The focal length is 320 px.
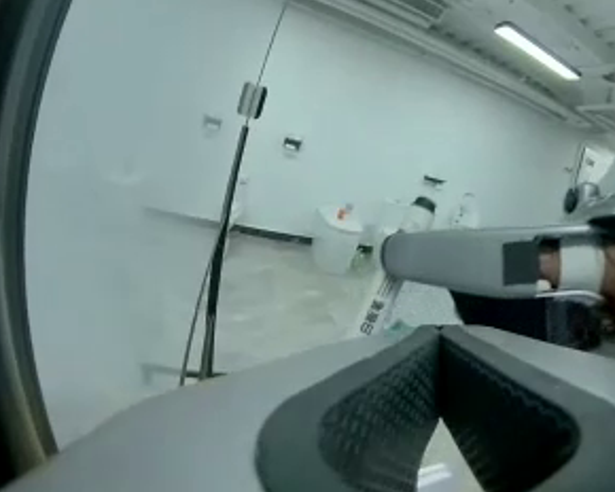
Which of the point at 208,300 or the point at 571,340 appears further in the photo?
the point at 208,300

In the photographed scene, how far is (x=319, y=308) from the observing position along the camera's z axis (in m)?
2.529

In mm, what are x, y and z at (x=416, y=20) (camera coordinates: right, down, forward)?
(965, -2309, 2629)

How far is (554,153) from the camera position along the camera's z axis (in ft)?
12.273

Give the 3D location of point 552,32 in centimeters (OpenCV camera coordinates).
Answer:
(234.0, -214.8, 209.1)

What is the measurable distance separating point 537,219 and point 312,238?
11.594 feet

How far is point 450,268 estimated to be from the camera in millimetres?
137

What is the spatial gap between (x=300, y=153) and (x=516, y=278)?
342.6 cm

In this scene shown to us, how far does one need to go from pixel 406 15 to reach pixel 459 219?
263.6 centimetres

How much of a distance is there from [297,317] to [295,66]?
7.963 ft

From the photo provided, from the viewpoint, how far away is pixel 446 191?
147.97 inches

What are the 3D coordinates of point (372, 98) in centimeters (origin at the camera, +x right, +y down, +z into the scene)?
(63.8, -162.1, 327.0)

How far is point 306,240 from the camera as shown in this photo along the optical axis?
147.26 inches

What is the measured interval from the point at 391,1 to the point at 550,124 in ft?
10.453

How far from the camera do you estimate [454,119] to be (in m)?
3.445

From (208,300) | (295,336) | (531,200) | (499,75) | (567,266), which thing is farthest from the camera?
(531,200)

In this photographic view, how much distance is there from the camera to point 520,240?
0.118m

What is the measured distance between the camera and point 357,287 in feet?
9.719

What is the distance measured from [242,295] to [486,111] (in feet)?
11.705

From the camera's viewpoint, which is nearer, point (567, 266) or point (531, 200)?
point (567, 266)

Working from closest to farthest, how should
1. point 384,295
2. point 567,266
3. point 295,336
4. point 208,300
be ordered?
point 567,266 < point 384,295 < point 208,300 < point 295,336

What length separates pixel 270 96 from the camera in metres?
3.178

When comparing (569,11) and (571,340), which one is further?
(569,11)
